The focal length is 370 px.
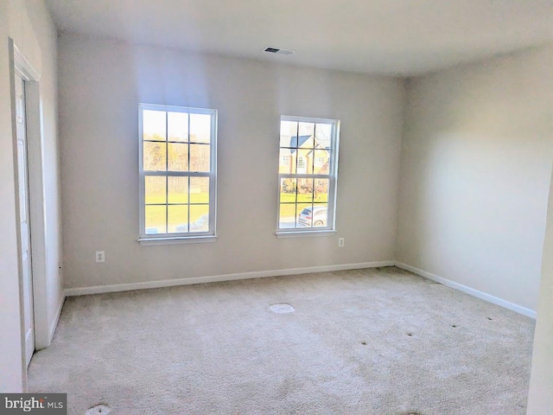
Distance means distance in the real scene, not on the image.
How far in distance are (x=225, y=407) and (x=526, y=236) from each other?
3.36 metres

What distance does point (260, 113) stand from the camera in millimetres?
4492

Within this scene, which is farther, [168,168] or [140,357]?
[168,168]

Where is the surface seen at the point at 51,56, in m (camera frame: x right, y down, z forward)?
(-1.97, -1.32, 3.21)

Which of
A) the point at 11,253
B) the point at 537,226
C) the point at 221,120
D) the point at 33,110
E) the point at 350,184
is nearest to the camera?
the point at 11,253

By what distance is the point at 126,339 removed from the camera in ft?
9.68

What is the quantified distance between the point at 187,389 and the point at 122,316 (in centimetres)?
139

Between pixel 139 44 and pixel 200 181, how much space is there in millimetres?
1591

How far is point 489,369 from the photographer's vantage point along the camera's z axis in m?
2.66

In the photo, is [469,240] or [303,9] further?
[469,240]

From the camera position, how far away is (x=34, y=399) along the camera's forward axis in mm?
2016

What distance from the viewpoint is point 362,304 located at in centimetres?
386

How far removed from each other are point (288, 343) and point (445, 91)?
3.62 metres

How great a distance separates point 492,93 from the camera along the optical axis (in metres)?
4.01

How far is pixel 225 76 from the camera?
4.28 m

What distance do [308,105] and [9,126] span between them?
11.5ft

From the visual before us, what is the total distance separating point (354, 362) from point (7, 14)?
292 centimetres

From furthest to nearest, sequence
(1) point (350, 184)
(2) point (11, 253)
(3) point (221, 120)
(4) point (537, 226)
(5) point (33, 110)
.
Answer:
(1) point (350, 184), (3) point (221, 120), (4) point (537, 226), (5) point (33, 110), (2) point (11, 253)

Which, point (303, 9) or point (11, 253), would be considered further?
point (303, 9)

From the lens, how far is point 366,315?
3.59 meters

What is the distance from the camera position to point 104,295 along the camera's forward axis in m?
3.90

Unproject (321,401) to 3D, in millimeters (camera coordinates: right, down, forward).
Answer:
(275, 1177, 2229)

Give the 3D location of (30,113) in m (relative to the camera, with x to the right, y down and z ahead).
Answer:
(-1.73, -0.66, 2.59)
